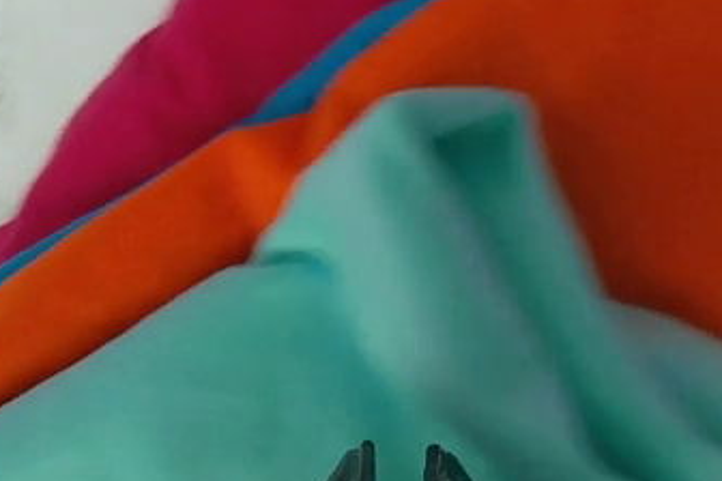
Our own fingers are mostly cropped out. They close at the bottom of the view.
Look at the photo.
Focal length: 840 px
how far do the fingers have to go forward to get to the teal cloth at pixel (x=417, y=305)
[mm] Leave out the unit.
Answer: 18
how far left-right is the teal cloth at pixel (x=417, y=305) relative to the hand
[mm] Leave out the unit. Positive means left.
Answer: -3
